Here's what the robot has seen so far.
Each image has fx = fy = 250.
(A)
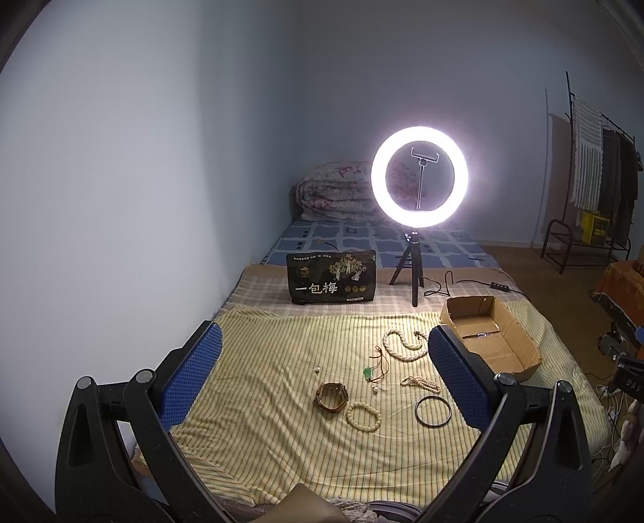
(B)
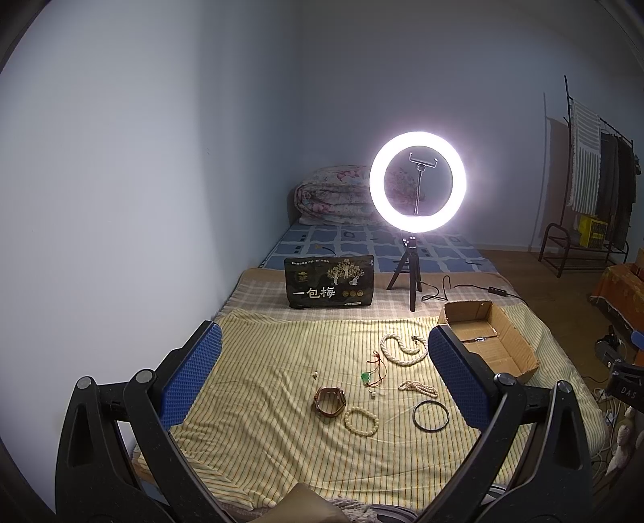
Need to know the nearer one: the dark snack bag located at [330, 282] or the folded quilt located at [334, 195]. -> dark snack bag
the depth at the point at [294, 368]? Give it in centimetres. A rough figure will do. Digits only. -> 48
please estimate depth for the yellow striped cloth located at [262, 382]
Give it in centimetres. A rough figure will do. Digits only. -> 44
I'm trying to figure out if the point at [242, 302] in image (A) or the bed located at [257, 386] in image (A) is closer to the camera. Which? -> bed located at [257, 386] in image (A)
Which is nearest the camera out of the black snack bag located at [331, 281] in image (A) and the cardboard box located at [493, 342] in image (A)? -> cardboard box
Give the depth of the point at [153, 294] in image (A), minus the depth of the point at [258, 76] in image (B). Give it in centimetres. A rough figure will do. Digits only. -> -40
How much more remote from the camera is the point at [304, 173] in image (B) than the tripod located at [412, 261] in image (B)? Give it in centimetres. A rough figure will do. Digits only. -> 114
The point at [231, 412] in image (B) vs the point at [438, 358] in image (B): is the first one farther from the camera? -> Yes
